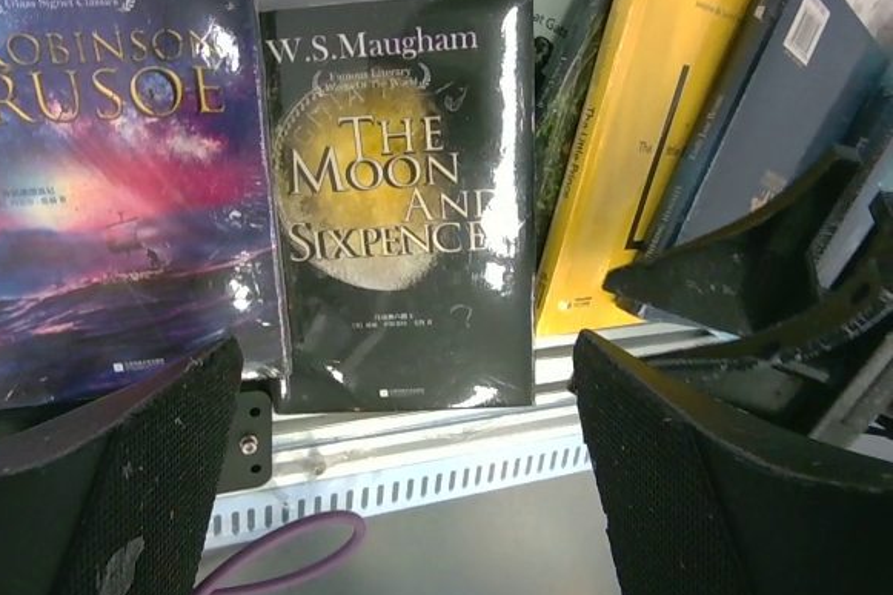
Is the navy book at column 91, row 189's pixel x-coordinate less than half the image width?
yes
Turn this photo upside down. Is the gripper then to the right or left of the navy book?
left
